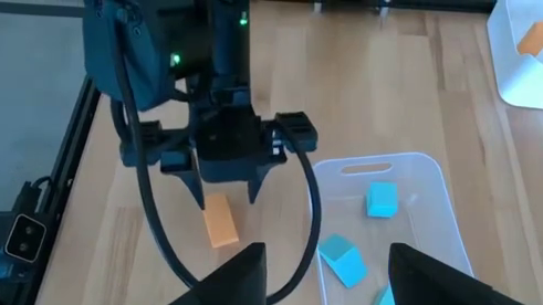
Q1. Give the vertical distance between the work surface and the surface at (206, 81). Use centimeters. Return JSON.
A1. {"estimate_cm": 18.5}

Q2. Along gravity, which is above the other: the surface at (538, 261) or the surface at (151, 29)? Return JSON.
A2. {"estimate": "surface at (151, 29)"}

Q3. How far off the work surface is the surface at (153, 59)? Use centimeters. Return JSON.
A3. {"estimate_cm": 23.8}

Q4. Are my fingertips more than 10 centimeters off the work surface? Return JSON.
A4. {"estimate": true}

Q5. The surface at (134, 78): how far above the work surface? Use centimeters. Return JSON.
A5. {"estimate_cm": 22.0}

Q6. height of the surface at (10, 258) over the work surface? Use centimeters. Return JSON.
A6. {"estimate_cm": 4.4}

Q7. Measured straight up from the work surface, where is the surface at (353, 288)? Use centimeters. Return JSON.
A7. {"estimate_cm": 0.0}

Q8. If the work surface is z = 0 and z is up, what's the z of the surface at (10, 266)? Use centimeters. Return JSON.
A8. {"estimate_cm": 2.8}

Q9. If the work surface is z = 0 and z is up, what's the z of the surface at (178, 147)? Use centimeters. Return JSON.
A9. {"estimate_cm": 13.2}

